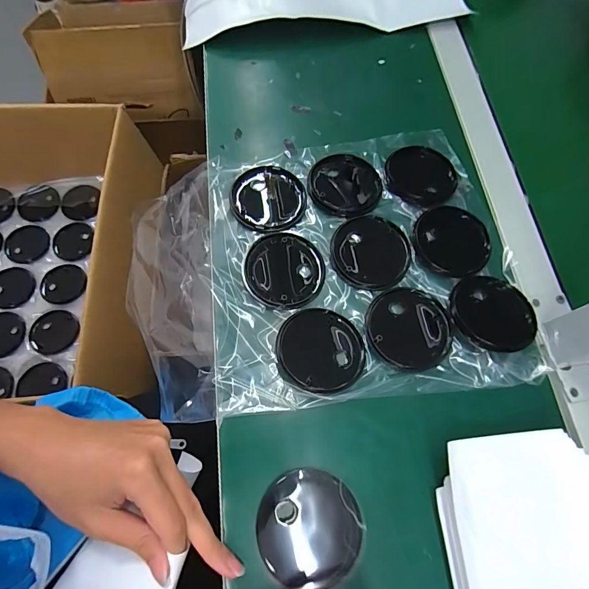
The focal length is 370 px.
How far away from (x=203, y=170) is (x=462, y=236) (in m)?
0.274

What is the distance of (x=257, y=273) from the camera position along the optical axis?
13.77 inches

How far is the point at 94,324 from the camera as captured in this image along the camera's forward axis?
0.525 m

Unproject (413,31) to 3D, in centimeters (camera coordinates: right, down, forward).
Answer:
(15.8, -34.8, 49.7)

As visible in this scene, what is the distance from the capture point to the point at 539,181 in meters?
0.880

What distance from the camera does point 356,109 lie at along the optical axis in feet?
1.464

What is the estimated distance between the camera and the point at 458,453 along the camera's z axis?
289 millimetres

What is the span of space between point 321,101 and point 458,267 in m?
0.251

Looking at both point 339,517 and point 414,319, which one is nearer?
point 339,517

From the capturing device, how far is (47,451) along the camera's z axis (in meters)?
0.263

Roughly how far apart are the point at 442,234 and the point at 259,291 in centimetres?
19.5

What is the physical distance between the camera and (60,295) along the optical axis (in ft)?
2.143

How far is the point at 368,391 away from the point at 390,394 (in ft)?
0.061

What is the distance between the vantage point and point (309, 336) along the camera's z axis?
0.327 meters

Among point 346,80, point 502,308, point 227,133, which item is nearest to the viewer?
point 502,308

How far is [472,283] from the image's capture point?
0.357m

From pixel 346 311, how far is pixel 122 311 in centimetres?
34.3

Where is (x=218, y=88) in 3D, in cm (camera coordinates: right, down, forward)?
(-9.0, -24.3, 44.0)

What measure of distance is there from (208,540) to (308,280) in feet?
0.735

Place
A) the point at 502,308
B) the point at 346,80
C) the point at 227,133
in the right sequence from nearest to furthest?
the point at 502,308 < the point at 227,133 < the point at 346,80

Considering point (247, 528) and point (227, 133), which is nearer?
point (247, 528)

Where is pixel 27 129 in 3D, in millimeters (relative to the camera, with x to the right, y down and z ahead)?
(-452, -279, 628)

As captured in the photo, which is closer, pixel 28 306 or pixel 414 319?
pixel 414 319
